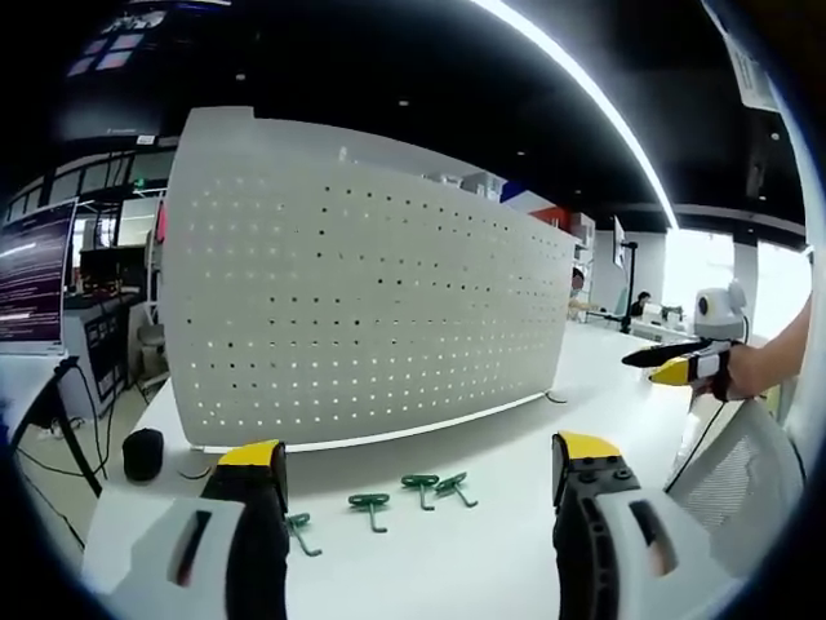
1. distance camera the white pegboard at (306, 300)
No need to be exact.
~291 mm
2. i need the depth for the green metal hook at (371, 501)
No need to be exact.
~239 mm
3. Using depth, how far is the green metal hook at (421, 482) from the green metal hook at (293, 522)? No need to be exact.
~155 mm
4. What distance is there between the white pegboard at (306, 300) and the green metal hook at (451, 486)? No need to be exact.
~277 mm
